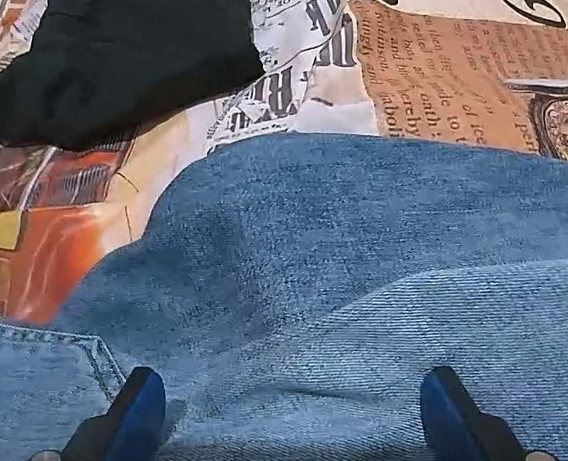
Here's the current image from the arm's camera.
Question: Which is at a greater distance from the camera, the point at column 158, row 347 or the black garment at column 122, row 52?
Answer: The black garment at column 122, row 52

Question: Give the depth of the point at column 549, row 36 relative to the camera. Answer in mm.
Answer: About 262 millimetres

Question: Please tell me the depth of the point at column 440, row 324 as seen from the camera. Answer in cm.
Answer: About 12.4 centimetres

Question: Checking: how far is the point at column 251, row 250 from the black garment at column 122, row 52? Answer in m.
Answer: About 0.239 metres

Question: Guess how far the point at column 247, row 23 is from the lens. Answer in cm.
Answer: About 27.8 centimetres

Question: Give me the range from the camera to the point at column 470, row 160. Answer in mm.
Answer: About 166 millimetres

